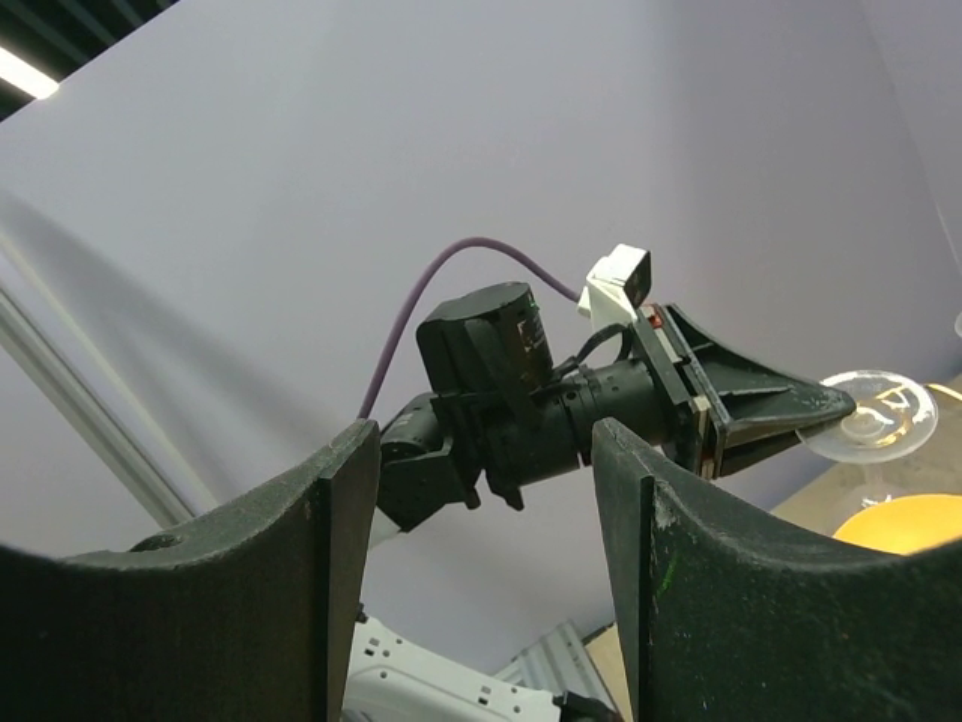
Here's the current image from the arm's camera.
sideways alignment to the yellow bowl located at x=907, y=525 ... right by 18 centimetres
the yellow bowl forward separation from fingertips along the gripper's axis ... 2 centimetres
